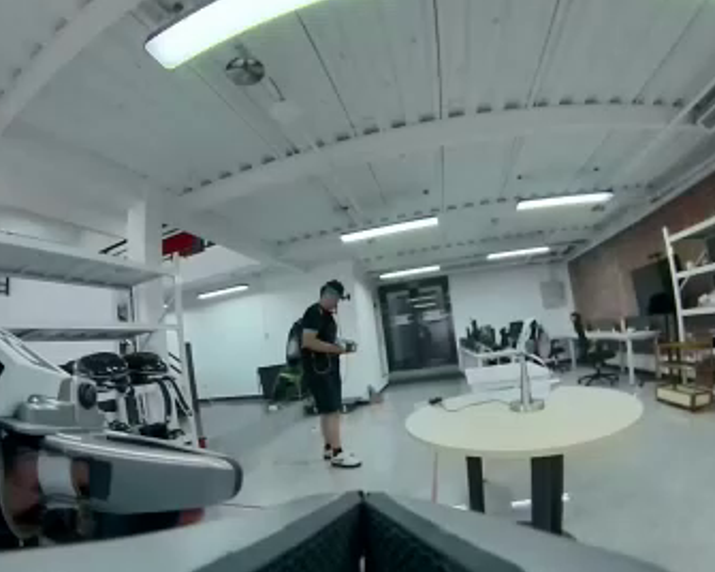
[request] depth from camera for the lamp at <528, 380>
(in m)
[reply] About 1.2 m.
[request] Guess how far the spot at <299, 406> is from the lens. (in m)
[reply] Approximately 5.4 m.
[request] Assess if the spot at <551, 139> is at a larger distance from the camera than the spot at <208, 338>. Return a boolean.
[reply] false
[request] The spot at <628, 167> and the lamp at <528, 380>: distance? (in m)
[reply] Somewhere around 3.6 m.
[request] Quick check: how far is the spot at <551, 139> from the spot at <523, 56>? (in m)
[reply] I get 1.3 m.
